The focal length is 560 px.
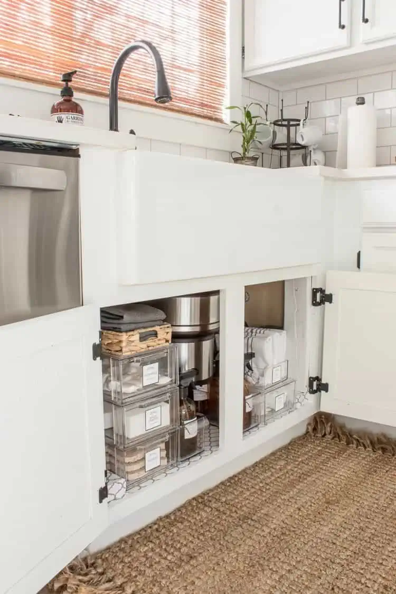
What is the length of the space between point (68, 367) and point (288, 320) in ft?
4.37

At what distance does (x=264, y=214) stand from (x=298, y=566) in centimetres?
111

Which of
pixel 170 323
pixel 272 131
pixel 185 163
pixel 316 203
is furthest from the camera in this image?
pixel 272 131

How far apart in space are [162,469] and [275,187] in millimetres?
1034

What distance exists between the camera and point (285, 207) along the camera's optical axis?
2.08 metres

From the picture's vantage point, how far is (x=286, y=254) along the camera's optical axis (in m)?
2.12

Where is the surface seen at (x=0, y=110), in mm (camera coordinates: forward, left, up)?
(1798, 630, 593)

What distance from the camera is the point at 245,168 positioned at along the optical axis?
185 cm

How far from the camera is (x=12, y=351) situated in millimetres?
1126

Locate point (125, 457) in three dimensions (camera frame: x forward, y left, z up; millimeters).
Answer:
(1629, 208, -463)

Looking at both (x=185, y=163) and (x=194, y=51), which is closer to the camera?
(x=185, y=163)

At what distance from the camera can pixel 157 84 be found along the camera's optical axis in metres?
1.52

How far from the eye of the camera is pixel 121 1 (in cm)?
219

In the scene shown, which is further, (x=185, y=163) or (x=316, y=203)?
(x=316, y=203)

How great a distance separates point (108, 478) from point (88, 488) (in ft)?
0.75

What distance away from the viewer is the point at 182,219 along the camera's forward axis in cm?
163

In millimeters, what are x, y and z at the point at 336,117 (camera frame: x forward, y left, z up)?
(2783, -683, 885)

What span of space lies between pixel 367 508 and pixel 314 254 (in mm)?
985

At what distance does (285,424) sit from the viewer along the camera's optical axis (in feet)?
7.33

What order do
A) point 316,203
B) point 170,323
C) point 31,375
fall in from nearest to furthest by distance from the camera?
point 31,375
point 170,323
point 316,203

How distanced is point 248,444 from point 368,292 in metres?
0.79

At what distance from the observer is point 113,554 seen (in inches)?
61.9

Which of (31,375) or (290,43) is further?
(290,43)
